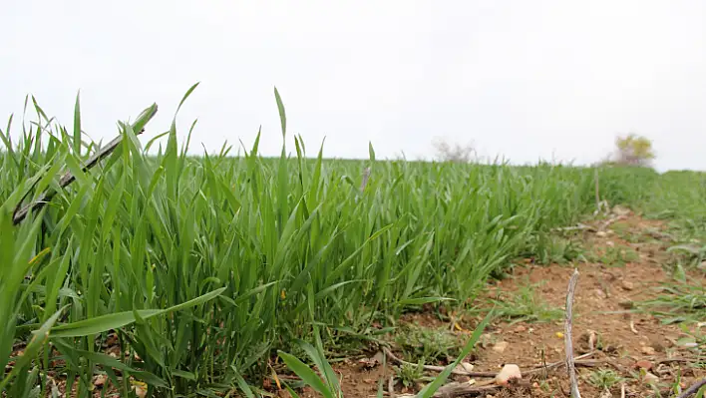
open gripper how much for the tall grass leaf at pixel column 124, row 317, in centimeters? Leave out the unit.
1.4

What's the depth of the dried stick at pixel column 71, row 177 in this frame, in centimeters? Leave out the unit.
94.0

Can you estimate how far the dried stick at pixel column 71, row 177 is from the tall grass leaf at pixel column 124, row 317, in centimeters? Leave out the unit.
24.7

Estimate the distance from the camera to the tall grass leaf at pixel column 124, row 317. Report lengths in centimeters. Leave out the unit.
77.8

